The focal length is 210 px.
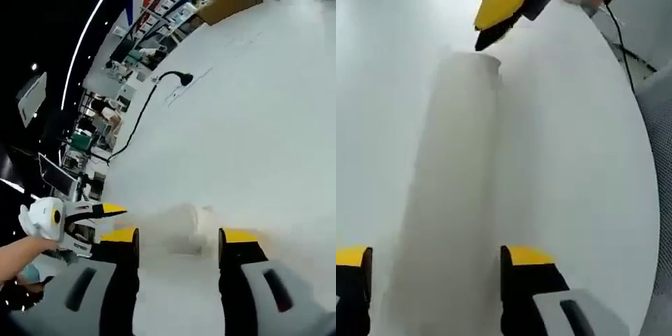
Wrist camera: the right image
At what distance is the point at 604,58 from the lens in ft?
0.987

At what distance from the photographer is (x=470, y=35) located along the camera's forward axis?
0.237 metres

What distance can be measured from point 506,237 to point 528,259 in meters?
0.057

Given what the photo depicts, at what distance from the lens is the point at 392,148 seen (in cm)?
15.4

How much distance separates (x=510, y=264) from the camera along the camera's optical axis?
92 millimetres

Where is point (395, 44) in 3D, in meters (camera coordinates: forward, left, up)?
(0.204, 0.132, 0.163)

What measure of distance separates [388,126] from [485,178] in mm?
99

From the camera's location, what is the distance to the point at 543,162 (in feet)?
0.606

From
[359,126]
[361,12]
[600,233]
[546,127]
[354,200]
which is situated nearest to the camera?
[354,200]

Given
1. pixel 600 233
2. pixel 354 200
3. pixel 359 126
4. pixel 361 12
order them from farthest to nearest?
pixel 361 12
pixel 600 233
pixel 359 126
pixel 354 200

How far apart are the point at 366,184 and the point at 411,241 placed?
0.060 m

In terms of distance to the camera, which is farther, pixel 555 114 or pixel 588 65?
pixel 588 65

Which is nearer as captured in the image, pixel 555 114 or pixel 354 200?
pixel 354 200

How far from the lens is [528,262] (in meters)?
0.094

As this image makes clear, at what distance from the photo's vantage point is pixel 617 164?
20.9 cm

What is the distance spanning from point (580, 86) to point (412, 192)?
0.773 feet

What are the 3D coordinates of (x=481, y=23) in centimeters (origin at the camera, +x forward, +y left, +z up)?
(12.3, 0.9, 10.4)

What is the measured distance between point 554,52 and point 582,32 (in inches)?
5.89

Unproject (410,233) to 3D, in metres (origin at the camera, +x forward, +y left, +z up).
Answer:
(0.135, 0.067, -0.050)

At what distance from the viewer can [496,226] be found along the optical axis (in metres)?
0.154

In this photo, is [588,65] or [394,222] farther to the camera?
[588,65]

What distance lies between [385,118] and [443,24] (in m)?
0.186

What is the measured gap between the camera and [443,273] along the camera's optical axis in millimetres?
131
